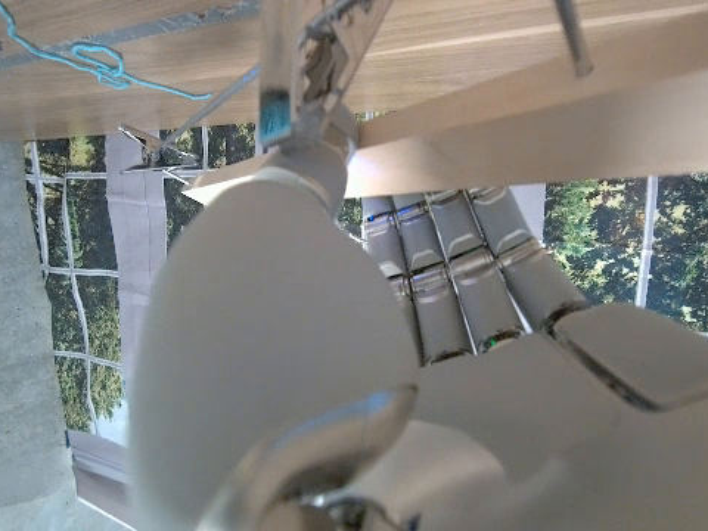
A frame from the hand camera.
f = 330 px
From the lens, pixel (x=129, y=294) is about 80.0 centimetres away.
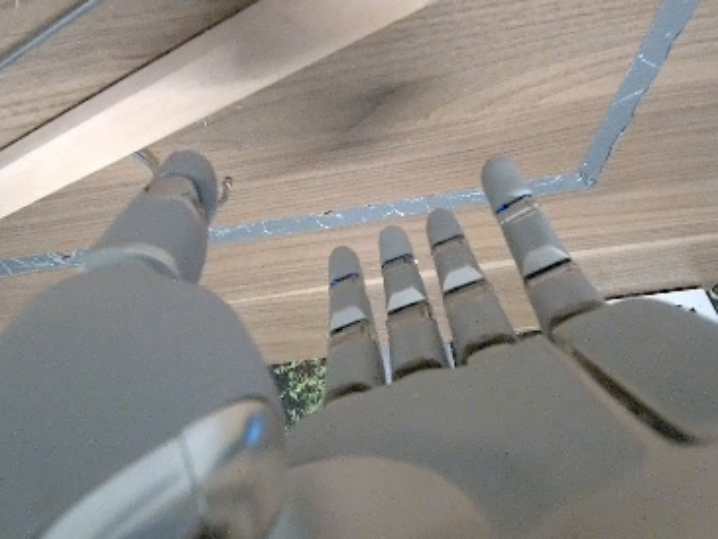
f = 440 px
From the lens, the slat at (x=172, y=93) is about 19.5 centimetres away.
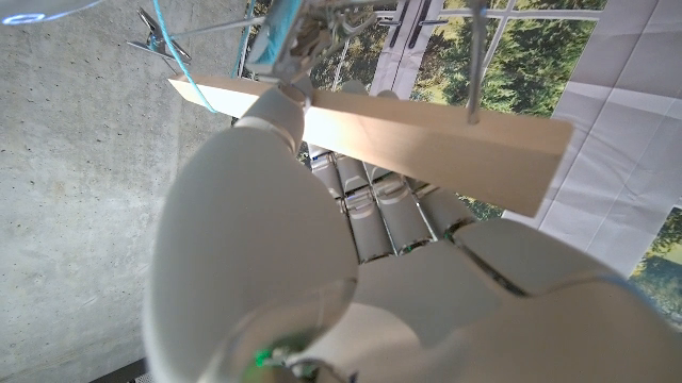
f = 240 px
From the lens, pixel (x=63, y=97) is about 68.7 centimetres away.
